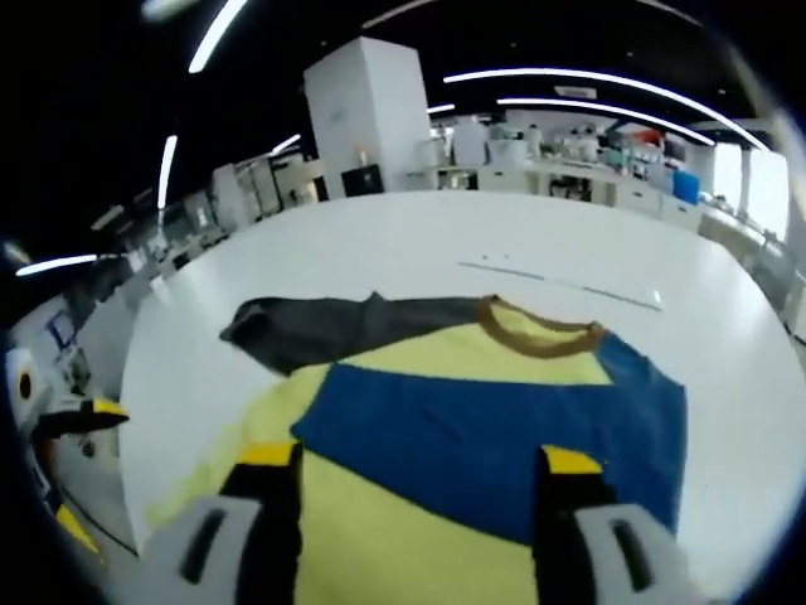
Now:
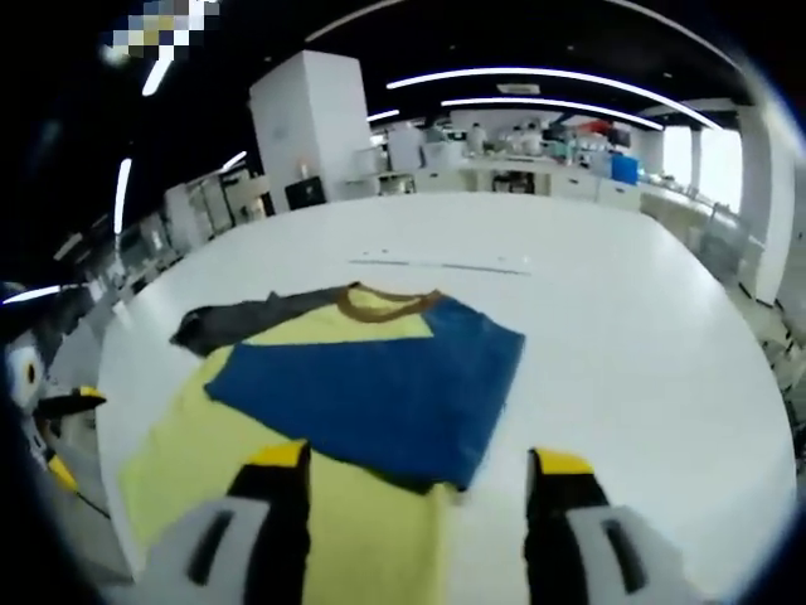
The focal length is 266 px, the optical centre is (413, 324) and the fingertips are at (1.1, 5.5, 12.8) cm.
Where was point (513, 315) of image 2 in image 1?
[663, 358]
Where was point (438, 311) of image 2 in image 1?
[608, 351]
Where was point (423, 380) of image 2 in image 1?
[616, 442]
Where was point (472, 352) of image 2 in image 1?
[653, 407]
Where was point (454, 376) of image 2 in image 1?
[643, 437]
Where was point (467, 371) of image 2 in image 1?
[654, 431]
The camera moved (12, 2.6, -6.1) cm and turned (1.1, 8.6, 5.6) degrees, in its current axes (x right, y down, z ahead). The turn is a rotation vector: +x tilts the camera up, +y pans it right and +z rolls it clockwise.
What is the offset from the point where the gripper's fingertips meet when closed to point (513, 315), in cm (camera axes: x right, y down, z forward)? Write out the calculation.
In image 1: (663, 358)
Lens distortion: too large to triangulate
Depth by eye ~ 26.0 cm
Right of the camera ~ 10.2 cm
Down from the camera ~ -0.9 cm
Offset = (right, down, depth) - fingertips = (10.2, -0.9, 26.0) - (1.1, 5.5, 12.8) = (9.1, -6.4, 13.2) cm
Between the fingers? no
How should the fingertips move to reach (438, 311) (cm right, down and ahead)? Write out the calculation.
In image 1: (608, 351)
Lens distortion: too large to triangulate
Depth by eye ~ 28.1 cm
Right of the camera = (x - centre x) * depth / focal length = (438 - 413) * 28.1 / 266 = 2.6 cm
Down from the camera = (y - centre y) * depth / focal length = (311 - 324) * 28.1 / 266 = -1.4 cm
Offset = (right, down, depth) - fingertips = (2.6, -1.4, 28.1) - (1.1, 5.5, 12.8) = (1.5, -6.9, 15.3) cm
Between the fingers? no
